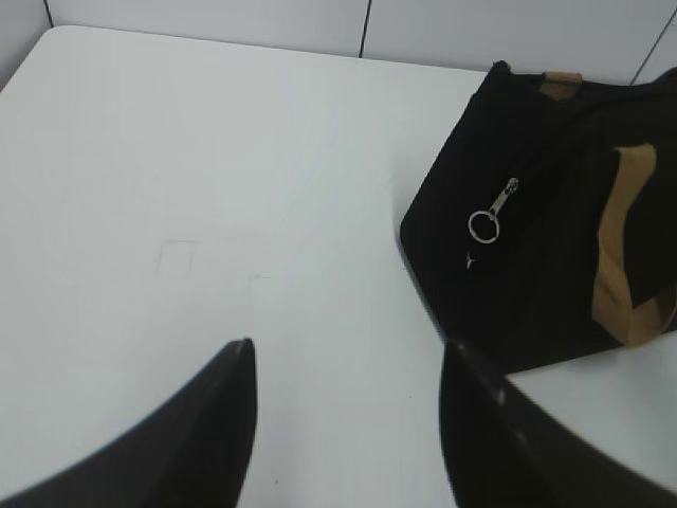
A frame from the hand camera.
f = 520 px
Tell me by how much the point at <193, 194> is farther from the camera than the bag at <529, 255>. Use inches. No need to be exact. 7 in
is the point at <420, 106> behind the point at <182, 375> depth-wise yes
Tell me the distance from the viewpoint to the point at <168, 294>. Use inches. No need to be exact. 17 in
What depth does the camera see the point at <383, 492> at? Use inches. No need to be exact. 13 in
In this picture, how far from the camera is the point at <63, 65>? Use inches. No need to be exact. 25 in
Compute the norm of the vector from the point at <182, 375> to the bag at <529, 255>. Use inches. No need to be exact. 10 in
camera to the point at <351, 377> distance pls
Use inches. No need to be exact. 15 in
